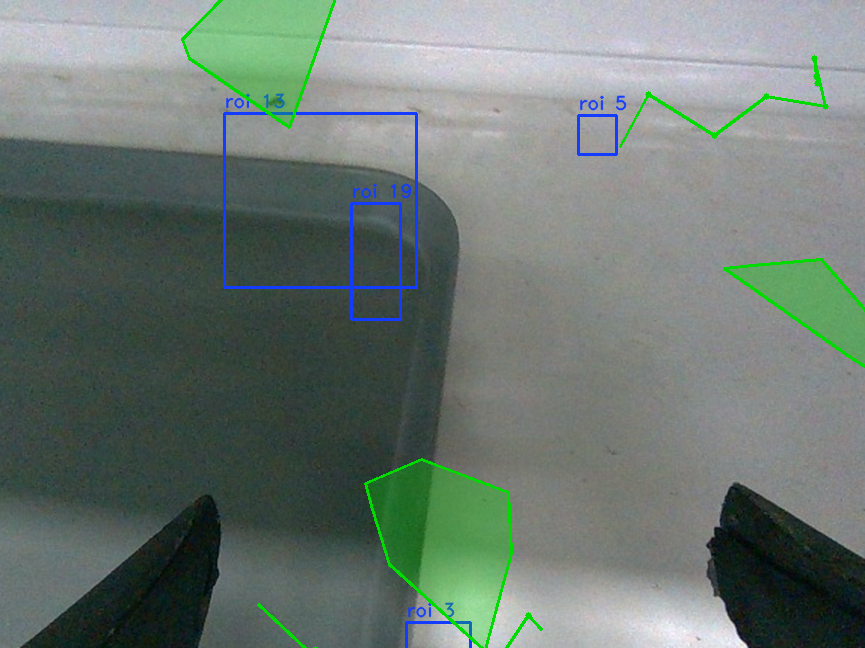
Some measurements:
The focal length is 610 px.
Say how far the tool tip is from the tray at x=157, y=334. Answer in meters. 0.116 meters
